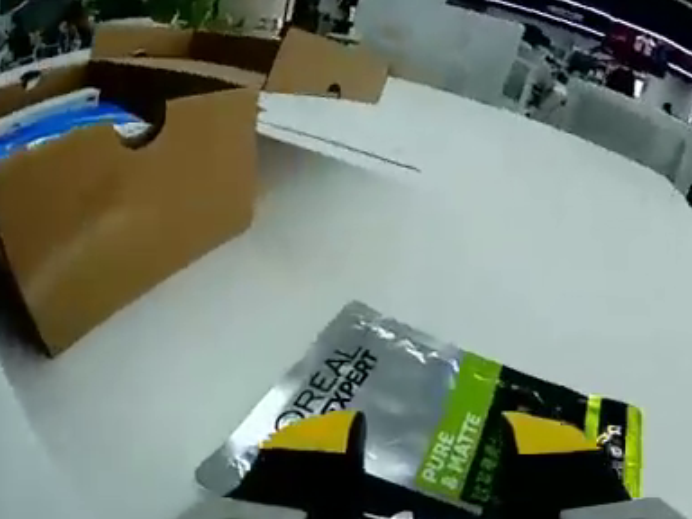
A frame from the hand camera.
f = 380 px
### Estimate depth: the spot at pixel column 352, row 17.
It's roughly 465.5 centimeters from the lens.

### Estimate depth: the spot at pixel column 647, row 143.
It's roughly 68.4 centimeters from the lens.

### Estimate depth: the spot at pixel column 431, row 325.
It's roughly 19.1 centimeters from the lens.

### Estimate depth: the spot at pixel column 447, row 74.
It's roughly 93.0 centimeters from the lens.

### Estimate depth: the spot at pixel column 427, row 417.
It's roughly 14.1 centimeters from the lens.

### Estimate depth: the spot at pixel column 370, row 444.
It's roughly 13.0 centimeters from the lens.

